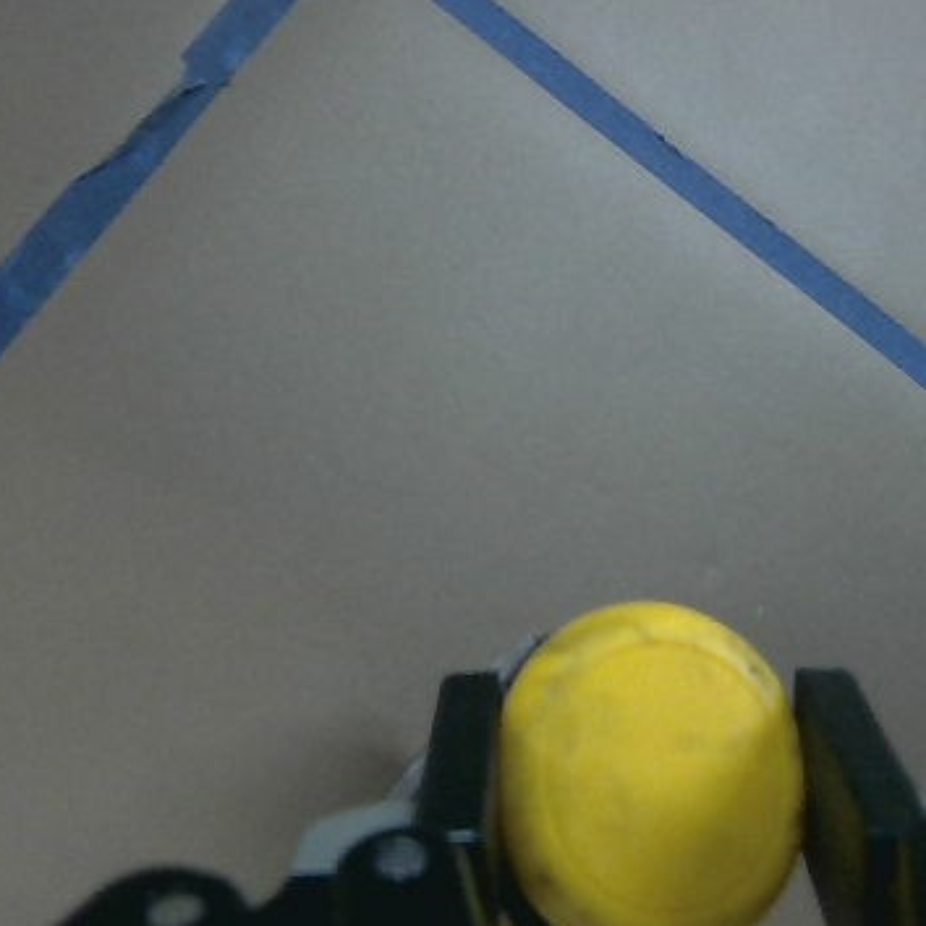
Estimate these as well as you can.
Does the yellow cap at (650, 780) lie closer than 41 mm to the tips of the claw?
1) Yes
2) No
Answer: 1
